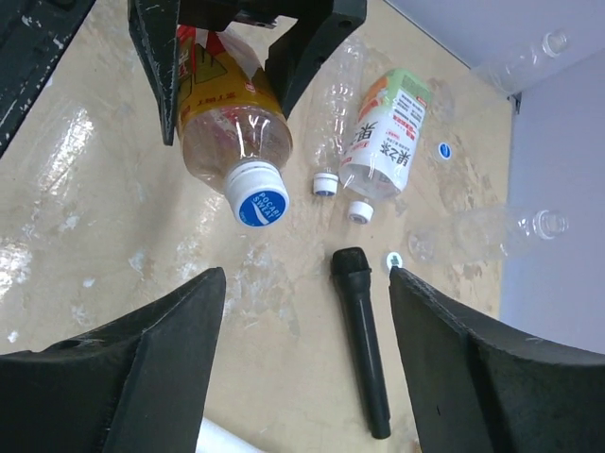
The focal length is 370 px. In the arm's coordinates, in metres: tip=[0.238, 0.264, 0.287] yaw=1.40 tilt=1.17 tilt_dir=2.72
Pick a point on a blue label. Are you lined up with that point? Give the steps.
Blue label: at (263, 208)
Where the gripper would land if it went straight down: (177, 302)
Gap right in the picture ≈ -0.003 m
Gap up in the picture ≈ 0.039 m
Picture right, in the arm's axes = (cos(yaw), sin(yaw)) = (cos(1.40), sin(1.40)) = (0.170, 0.985)
Picture up, in the arm's axes = (-sin(yaw), cos(yaw)) = (-0.985, 0.170)
Move = gap right * picture right + gap up * picture up = -0.003 * (0.170, 0.985) + 0.039 * (-0.985, 0.170) = (-0.039, 0.004) m
Goal = tip + move = (0.238, 0.264) + (-0.039, 0.004) = (0.199, 0.268) m
Distance to move = sqrt((-0.039)^2 + 0.004^2) = 0.039 m
Lined up (within 0.02 m)? 0.039 >= 0.02, so no
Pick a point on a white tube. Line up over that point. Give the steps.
White tube: at (215, 439)
Where the gripper would land if it went straight down: (177, 302)
Gap right in the picture ≈ 0.037 m
Gap up in the picture ≈ -0.128 m
Picture right, in the arm's axes = (cos(yaw), sin(yaw)) = (cos(1.40), sin(1.40)) = (0.170, 0.985)
Picture up, in the arm's axes = (-sin(yaw), cos(yaw)) = (-0.985, 0.170)
Move = gap right * picture right + gap up * picture up = 0.037 * (0.170, 0.985) + (-0.128) * (-0.985, 0.170) = (0.132, 0.015) m
Goal = tip + move = (0.238, 0.264) + (0.132, 0.015) = (0.370, 0.279) m
Distance to move = sqrt(0.132^2 + 0.015^2) = 0.133 m
Lined up to begin with (within 0.02 m)? 0.133 >= 0.02, so no
